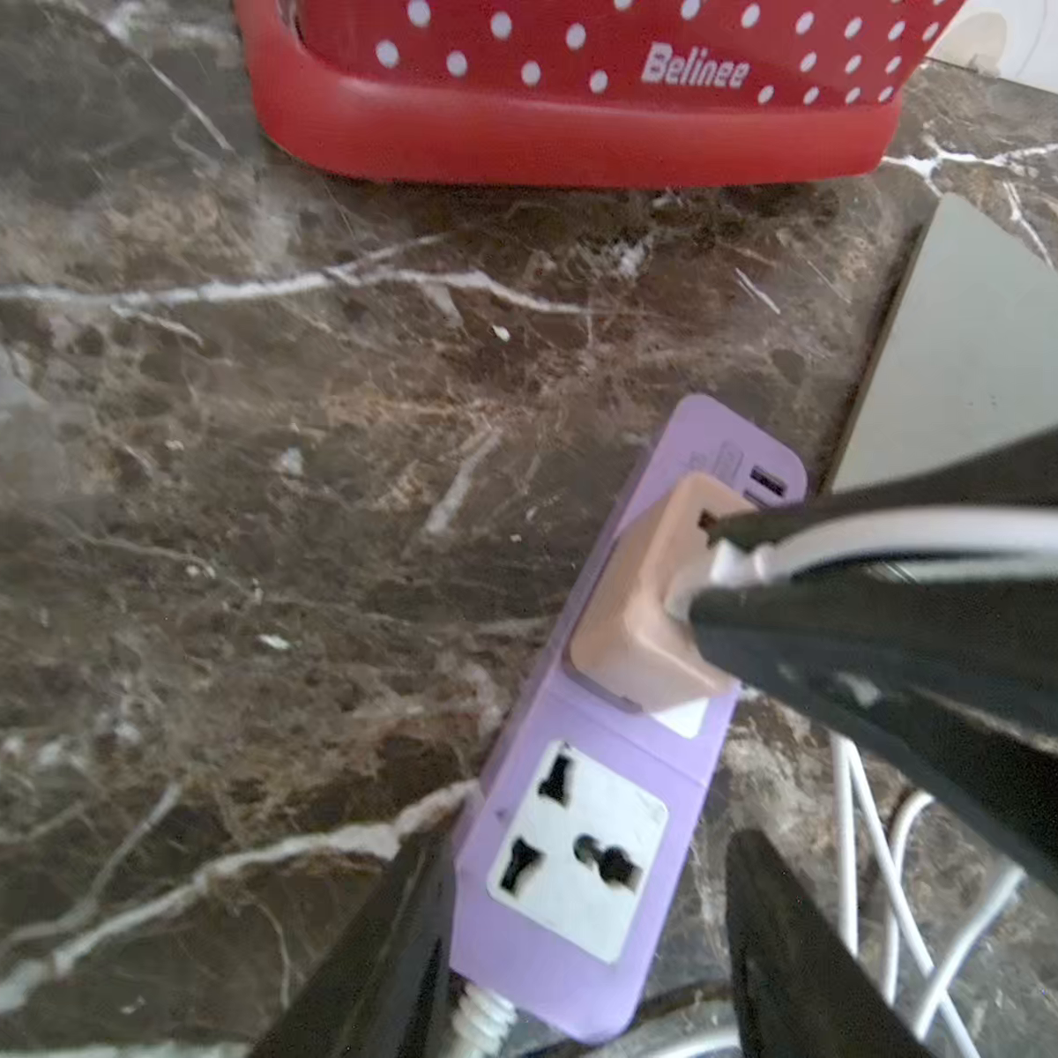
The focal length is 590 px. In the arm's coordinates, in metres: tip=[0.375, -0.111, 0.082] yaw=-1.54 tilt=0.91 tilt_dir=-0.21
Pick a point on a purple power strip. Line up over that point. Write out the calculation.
Purple power strip: at (577, 989)
Spot straight below the gripper: (527, 846)
Offset right in the picture ≈ 0.012 m
Offset up in the picture ≈ -0.026 m
Picture right, in the arm's axes = (cos(yaw), sin(yaw)) = (cos(-1.54), sin(-1.54)) = (0.031, -1.000)
Picture up, in the arm's axes = (-sin(yaw), cos(yaw)) = (1.000, 0.031)
Move = offset right · picture right + offset up · picture up = 0.012 · (0.031, -1.000) + (-0.026) · (1.000, 0.031) = (-0.026, -0.013) m
Goal = tip + move = (0.375, -0.111) + (-0.026, -0.013) = (0.349, -0.124) m
Distance to move = √((-0.026)² + (-0.013)²) = 0.029 m
Lined up to begin with (within 0.02 m)? 0.029 ≥ 0.02, so no
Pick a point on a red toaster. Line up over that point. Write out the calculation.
Red toaster: at (565, 93)
Spot straight below the gripper: (527, 846)
Offset right in the picture ≈ 0.002 m
Offset up in the picture ≈ 0.213 m
Picture right, in the arm's axes = (cos(yaw), sin(yaw)) = (cos(-1.54), sin(-1.54)) = (0.031, -1.000)
Picture up, in the arm's axes = (-sin(yaw), cos(yaw)) = (1.000, 0.031)
Move = offset right · picture right + offset up · picture up = 0.002 · (0.031, -1.000) + 0.213 · (1.000, 0.031) = (0.213, 0.005) m
Goal = tip + move = (0.375, -0.111) + (0.213, 0.005) = (0.588, -0.106) m
Distance to move = √(0.213² + 0.005²) = 0.213 m
Lined up to begin with (within 0.02 m)? 0.213 ≥ 0.02, so no
